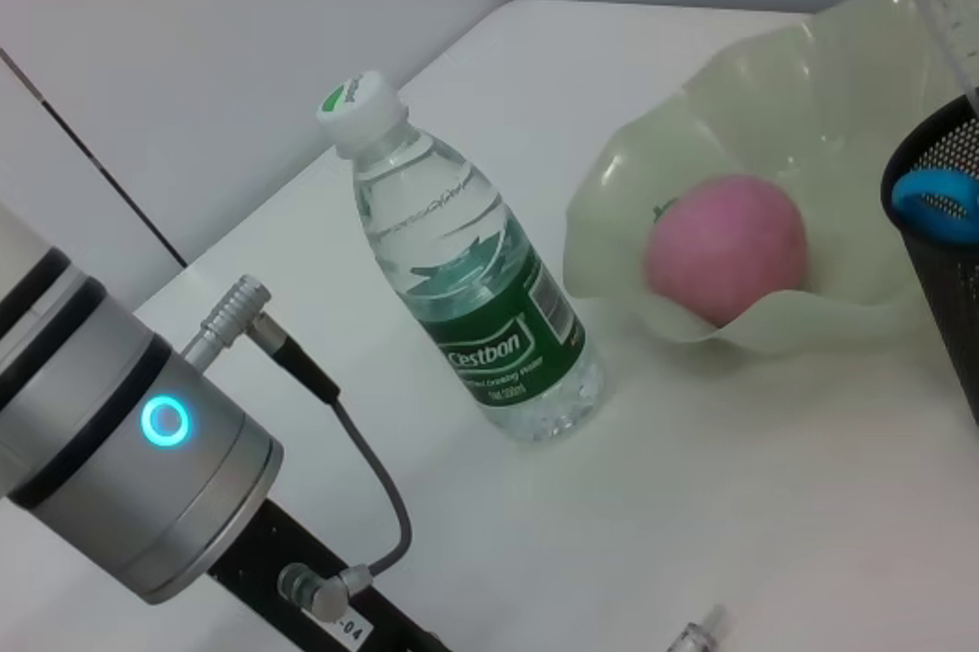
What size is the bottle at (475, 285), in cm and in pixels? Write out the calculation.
Physical span: about 17.9 cm
Endpoints: (342, 84), (570, 428)
Apparent span = sqrt((570 - 342)^2 + (428 - 84)^2) = 413 px
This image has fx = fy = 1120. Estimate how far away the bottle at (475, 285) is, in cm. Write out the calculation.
Depth = focal length * physical span / apparent span = 1120 * 17.9 / 413 = 48.5 cm
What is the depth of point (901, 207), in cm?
32.0
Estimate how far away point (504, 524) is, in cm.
47.9
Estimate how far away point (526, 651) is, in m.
0.421
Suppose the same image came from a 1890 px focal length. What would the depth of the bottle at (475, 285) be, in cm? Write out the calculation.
Depth = focal length * physical span / apparent span = 1890 * 17.9 / 413 = 81.9 cm
